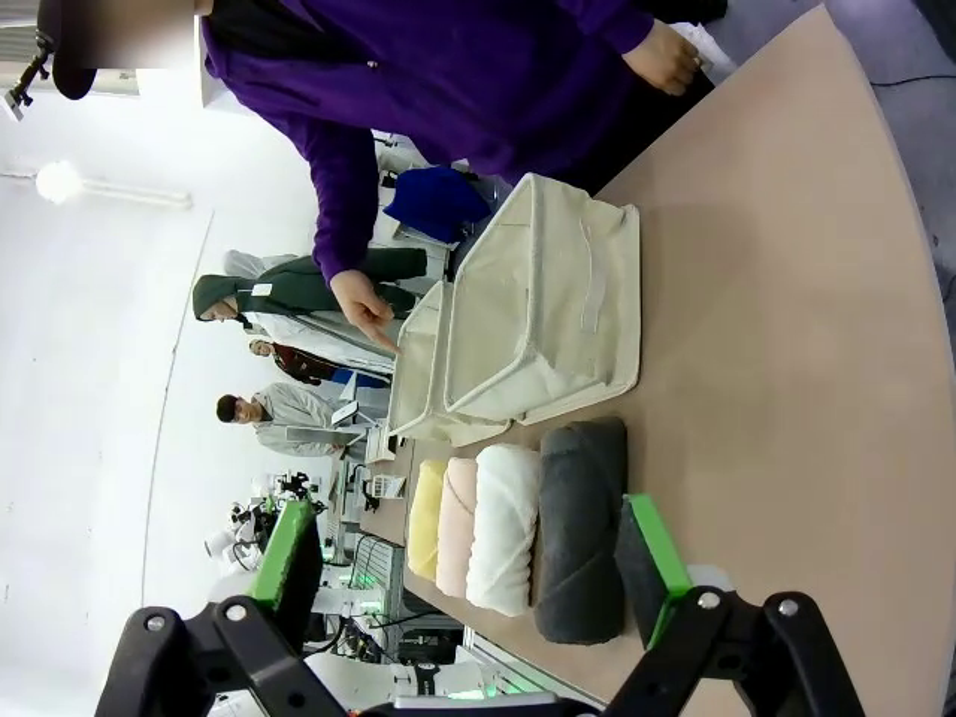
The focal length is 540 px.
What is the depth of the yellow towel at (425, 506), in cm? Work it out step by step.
Real span ≈ 21.1 cm
Opposite edges: (419, 574), (430, 460)
Span in pixels = √((430 − 419)² + (574 − 460)²) = 115 px
Depth = focal length × real span / span in pixels = 540 × 21.1 / 115 = 99.1 cm
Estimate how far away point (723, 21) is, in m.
1.525
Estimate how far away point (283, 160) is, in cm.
446.0
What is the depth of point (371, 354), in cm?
211.2
